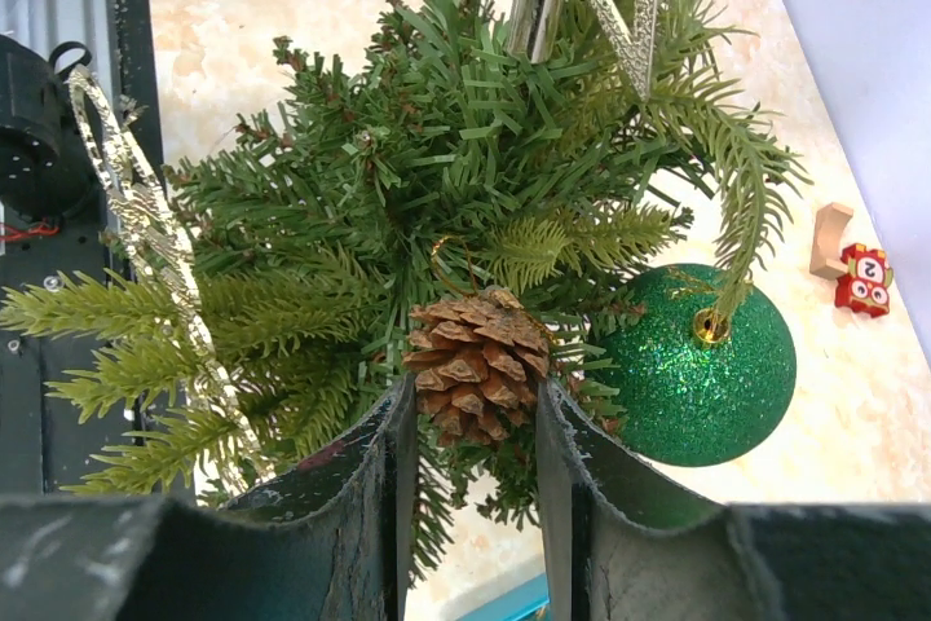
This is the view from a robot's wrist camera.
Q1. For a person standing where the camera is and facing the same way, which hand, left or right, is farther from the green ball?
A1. Left.

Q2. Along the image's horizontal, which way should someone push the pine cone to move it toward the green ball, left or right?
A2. Right.

